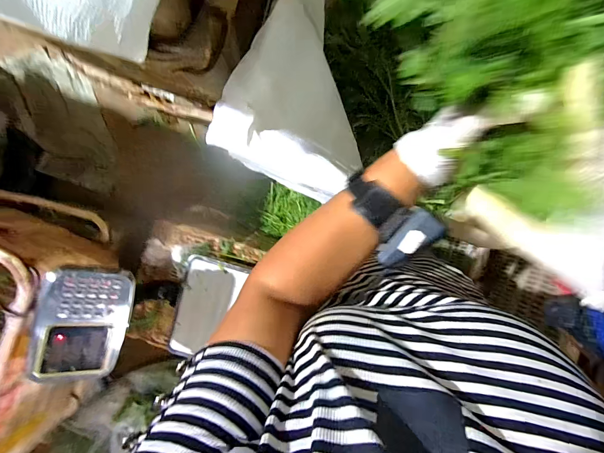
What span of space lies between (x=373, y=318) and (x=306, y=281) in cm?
7.7

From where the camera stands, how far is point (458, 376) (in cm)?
21.6

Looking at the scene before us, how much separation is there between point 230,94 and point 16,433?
96.0 cm

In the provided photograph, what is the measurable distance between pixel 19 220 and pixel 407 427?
3.454 feet

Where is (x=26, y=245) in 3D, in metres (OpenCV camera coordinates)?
(-0.684, 0.047, 0.783)

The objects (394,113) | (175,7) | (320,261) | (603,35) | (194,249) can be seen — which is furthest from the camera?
(194,249)

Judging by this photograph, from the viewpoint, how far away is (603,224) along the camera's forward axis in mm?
202

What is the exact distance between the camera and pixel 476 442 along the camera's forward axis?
0.176 meters

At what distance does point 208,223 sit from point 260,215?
0.242 meters

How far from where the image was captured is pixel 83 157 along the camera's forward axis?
1344 millimetres

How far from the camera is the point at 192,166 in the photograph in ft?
4.263

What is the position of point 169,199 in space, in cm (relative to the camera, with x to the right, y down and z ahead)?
(-55.4, -11.5, 132.1)

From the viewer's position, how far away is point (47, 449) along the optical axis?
1.261 m

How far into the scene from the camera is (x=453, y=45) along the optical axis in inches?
7.50

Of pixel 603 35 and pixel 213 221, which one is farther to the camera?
pixel 213 221

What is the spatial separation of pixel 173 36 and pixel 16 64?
1.372 metres

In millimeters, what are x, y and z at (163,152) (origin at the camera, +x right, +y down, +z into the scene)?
(-568, -301, 1293)

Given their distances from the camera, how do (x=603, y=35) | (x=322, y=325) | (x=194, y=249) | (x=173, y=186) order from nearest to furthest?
(x=603, y=35) → (x=322, y=325) → (x=194, y=249) → (x=173, y=186)

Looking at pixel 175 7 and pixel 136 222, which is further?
pixel 136 222

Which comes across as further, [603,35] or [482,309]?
[482,309]

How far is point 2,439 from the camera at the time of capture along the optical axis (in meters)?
0.722

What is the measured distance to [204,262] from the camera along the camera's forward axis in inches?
34.99

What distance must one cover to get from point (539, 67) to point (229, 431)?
0.986 feet
